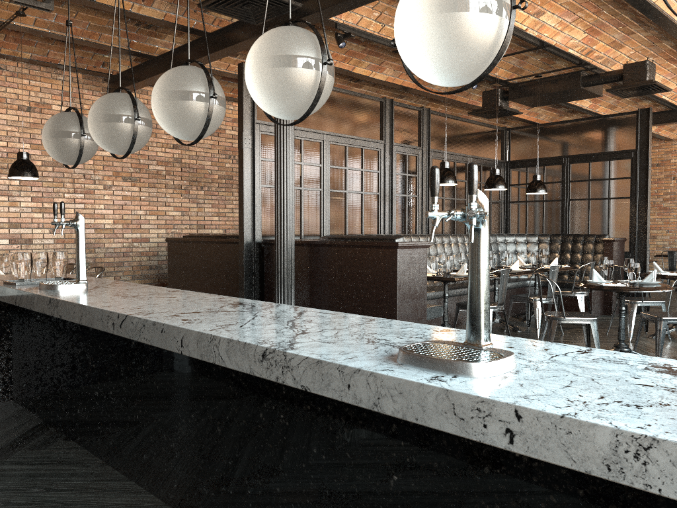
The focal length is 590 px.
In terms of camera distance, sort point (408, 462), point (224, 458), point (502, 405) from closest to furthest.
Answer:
point (502, 405)
point (408, 462)
point (224, 458)

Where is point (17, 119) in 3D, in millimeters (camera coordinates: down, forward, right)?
(-1813, 7901, -4325)

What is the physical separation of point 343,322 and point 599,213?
819 cm

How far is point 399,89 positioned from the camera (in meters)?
10.1

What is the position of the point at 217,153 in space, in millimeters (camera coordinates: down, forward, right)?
(-1738, 10109, -2092)

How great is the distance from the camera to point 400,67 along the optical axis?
8572 millimetres

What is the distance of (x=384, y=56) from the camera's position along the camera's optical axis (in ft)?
26.7

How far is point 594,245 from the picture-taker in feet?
29.4

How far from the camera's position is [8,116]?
25.7 ft

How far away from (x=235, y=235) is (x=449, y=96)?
4647 mm

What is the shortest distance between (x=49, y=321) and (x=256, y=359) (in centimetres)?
247

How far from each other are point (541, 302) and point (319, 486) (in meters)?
4.20

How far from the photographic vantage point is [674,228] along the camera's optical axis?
14.4 meters

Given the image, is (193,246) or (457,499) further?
(193,246)

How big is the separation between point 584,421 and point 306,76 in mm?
1470

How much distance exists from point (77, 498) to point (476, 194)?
94.3 inches

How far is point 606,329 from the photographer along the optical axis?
7516 mm

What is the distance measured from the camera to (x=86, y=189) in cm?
859

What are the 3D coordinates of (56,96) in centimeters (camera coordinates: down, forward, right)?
(-221, 825, -397)

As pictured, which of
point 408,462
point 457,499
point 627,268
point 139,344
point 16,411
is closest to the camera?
point 457,499

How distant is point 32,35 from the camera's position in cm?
729

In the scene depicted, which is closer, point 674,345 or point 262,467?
point 262,467

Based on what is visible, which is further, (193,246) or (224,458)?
(193,246)
